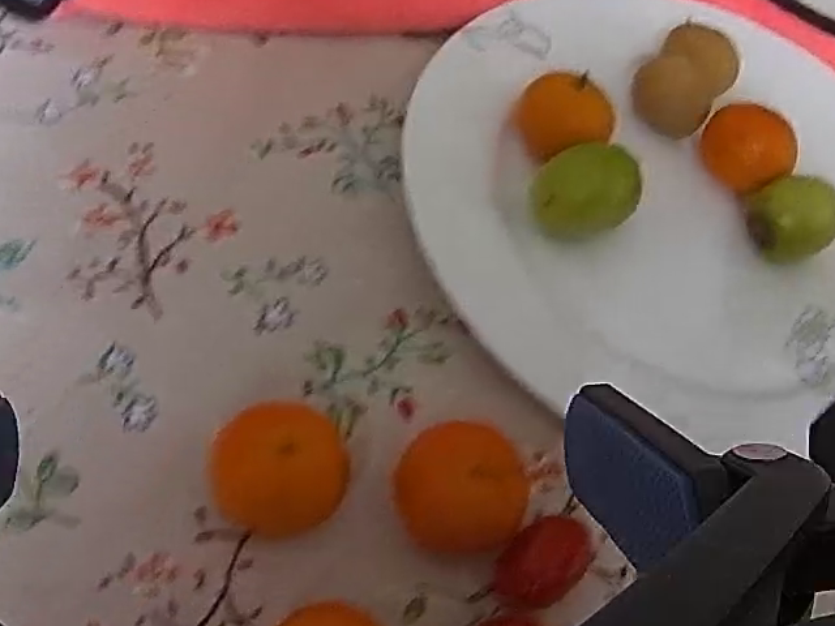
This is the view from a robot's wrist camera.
> What width must the gripper clear to close on the orange at (281, 463)?
3.2 centimeters
> Which has more distance from the camera: the orange at (281, 463) or the white plate at (737, 346)?
The white plate
